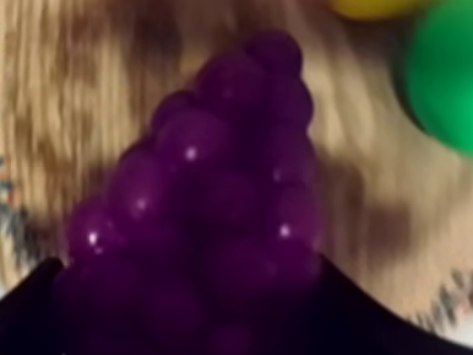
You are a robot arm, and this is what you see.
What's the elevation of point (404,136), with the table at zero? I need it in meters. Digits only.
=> 0.000
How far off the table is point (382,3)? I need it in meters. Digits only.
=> 0.021
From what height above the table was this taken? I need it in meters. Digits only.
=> 0.189
